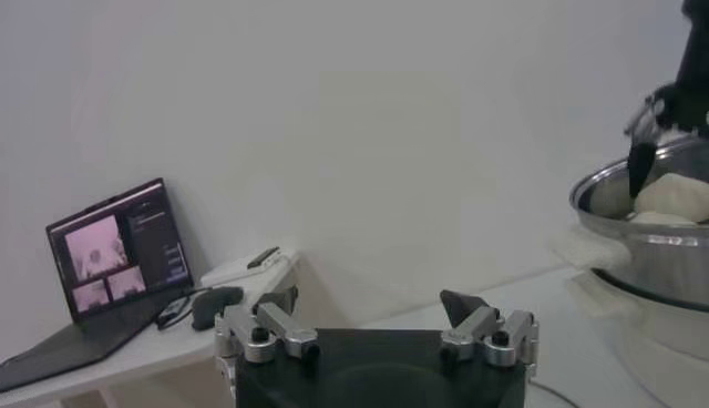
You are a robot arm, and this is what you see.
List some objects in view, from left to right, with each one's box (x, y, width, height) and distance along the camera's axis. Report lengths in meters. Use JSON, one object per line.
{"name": "black laptop", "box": [0, 178, 193, 214], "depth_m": 0.838}
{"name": "black computer mouse", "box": [192, 287, 52, 43], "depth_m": 0.544}
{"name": "white power strip", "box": [201, 249, 87, 38], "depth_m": 0.732}
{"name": "metal steamer pot", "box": [571, 137, 138, 176], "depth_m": 0.297}

